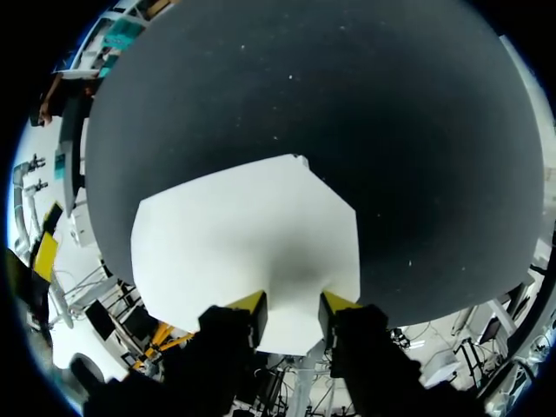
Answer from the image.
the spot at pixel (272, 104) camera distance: 0.15 m
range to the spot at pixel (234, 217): 0.13 m
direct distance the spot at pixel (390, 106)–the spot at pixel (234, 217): 0.17 m
